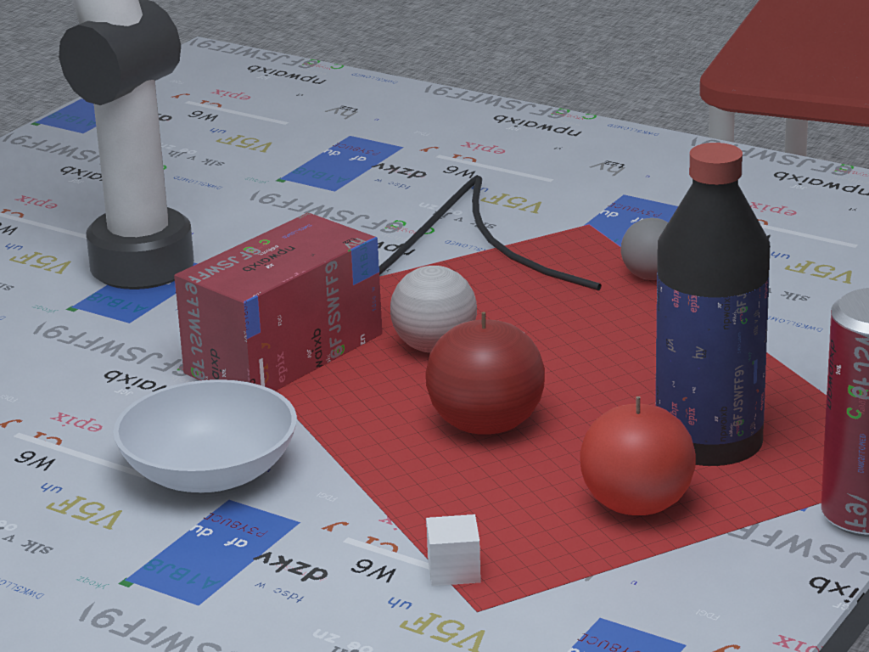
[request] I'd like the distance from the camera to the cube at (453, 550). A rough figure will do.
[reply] 1.2 metres
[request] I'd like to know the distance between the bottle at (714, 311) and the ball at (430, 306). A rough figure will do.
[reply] 0.2 metres
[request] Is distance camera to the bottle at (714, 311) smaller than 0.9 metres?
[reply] No
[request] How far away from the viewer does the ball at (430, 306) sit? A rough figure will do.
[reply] 1.5 metres
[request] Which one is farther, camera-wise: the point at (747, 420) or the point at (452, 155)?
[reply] The point at (452, 155)
